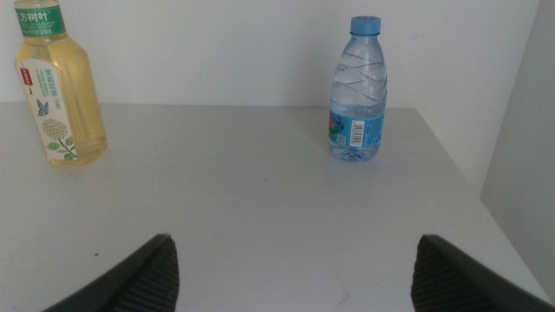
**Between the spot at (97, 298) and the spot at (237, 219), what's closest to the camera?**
The spot at (97, 298).

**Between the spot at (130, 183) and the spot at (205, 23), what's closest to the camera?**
The spot at (130, 183).

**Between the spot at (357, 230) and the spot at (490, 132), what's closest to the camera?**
The spot at (357, 230).

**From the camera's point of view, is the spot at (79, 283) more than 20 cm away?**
Yes.

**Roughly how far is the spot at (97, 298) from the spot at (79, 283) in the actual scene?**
27.6 cm.

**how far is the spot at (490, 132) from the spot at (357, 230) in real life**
42.4 cm.

